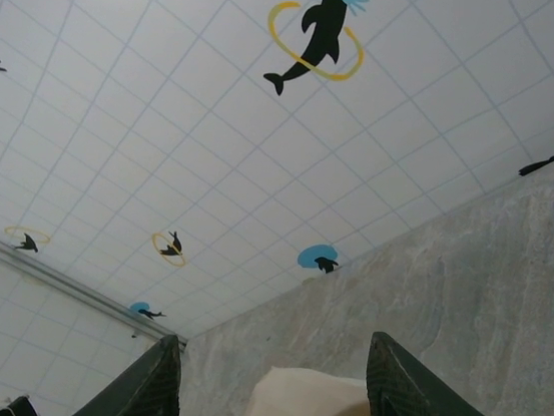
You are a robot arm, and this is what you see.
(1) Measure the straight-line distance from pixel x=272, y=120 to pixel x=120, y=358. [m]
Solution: Somewhere around 0.781 meters.
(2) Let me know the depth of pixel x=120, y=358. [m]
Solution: Depth: 1.001 meters.
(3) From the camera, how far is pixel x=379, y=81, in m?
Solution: Depth: 0.511 meters.
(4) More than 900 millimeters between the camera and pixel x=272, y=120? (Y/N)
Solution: N
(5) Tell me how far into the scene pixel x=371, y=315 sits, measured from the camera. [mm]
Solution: About 616 millimeters.
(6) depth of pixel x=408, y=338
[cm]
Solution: 53.9 centimeters from the camera.
